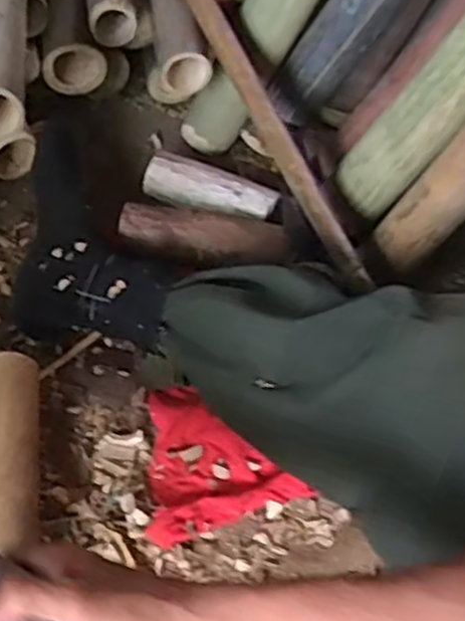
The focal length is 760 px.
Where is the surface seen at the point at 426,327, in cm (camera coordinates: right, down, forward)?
(13.4, 1.3, 56.5)

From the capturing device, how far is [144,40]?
96.6 cm

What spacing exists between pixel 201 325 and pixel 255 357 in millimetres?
60

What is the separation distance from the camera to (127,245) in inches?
31.61

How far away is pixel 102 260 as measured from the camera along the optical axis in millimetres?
735

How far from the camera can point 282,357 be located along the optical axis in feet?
2.01

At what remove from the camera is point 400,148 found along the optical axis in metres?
0.80

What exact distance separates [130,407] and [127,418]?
1.2 centimetres

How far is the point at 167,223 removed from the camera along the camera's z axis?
802 mm

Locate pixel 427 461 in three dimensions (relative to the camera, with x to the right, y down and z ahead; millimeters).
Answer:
(133, 107, 554)

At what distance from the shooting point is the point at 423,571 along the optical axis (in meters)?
0.43

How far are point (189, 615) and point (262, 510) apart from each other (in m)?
0.28

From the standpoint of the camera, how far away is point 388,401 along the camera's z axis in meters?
0.57

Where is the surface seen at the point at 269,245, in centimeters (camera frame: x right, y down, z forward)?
(3.6, -6.7, 81.2)

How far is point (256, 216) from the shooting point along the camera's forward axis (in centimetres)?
85.8
